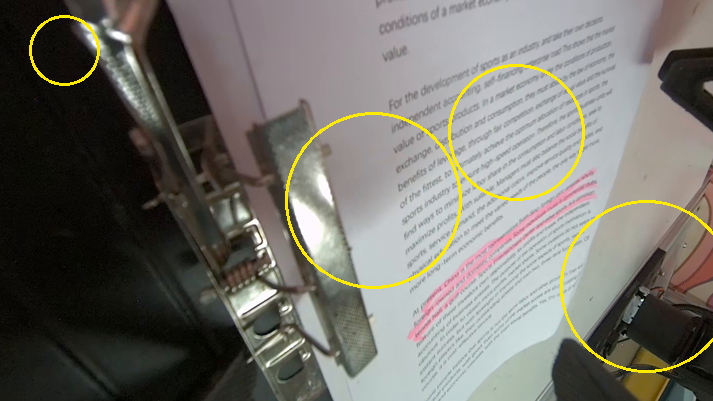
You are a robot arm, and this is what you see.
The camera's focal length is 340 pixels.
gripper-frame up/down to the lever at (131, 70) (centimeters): up 7.6
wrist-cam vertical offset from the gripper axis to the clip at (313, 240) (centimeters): up 4.5
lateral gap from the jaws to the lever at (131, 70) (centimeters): left 4.4
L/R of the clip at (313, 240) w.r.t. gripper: left
